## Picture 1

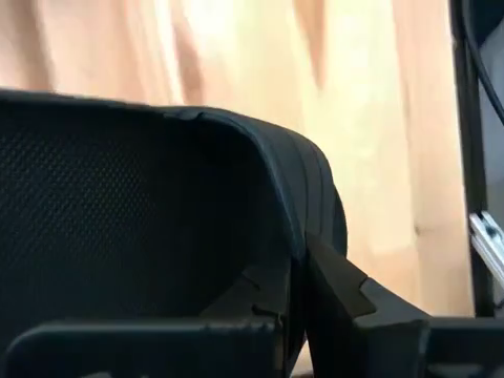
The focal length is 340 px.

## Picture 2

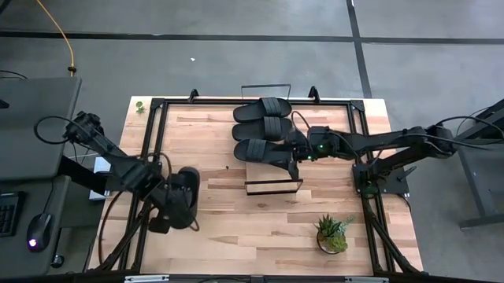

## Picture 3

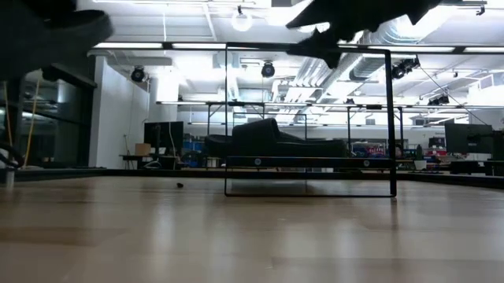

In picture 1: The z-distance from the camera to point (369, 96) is 0.29 m.
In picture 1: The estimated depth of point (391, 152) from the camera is 0.30 m.
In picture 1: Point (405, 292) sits 0.32 m from the camera.
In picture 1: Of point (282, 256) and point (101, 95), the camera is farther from point (101, 95).
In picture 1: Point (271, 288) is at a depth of 0.07 m.
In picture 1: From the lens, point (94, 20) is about 0.25 m away.
